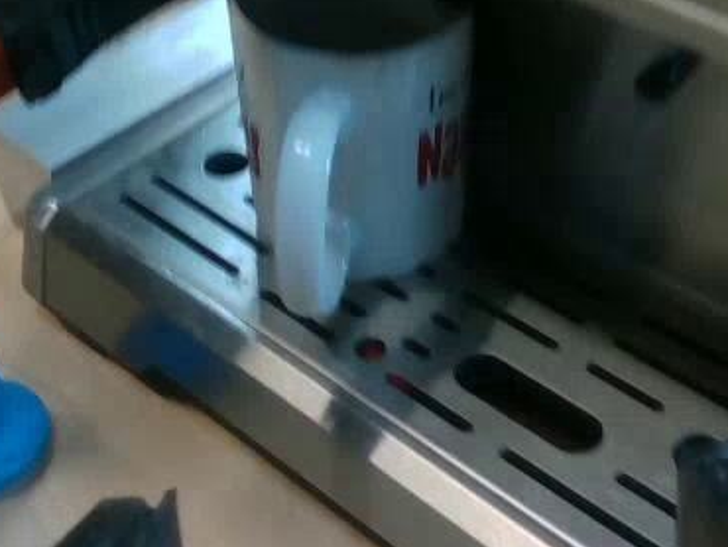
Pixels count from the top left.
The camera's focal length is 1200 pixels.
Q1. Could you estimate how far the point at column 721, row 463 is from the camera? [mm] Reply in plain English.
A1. Maybe 112 mm.

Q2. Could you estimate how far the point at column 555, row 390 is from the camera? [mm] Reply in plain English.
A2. Maybe 393 mm.

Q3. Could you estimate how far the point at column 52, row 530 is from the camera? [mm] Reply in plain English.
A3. Maybe 429 mm.

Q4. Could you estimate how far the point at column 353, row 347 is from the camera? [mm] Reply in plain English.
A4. Maybe 412 mm.

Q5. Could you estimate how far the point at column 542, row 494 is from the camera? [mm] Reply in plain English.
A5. Maybe 363 mm.

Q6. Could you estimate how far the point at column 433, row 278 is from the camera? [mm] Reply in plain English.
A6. Maybe 435 mm.

